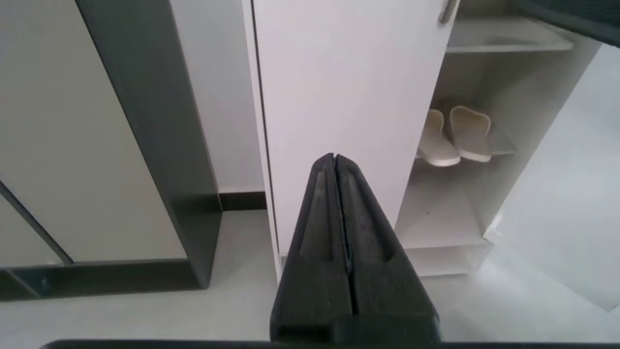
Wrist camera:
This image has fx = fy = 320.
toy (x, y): Not in frame.
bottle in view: NO.
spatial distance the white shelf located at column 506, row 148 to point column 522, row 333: 43 cm.
